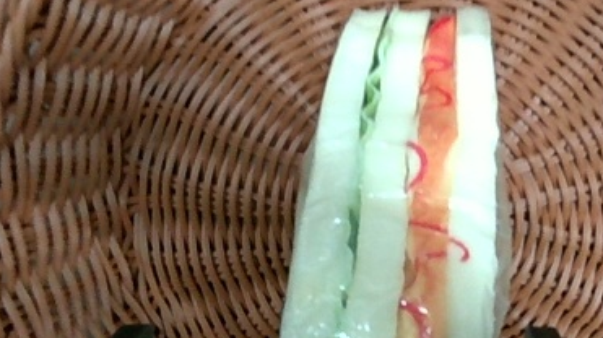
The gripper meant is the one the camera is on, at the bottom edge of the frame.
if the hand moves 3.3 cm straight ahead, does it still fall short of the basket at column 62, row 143 yes
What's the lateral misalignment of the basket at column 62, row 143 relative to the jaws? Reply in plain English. To be in line with the basket at column 62, row 143, the fingertips should slide 3.9 in to the left.
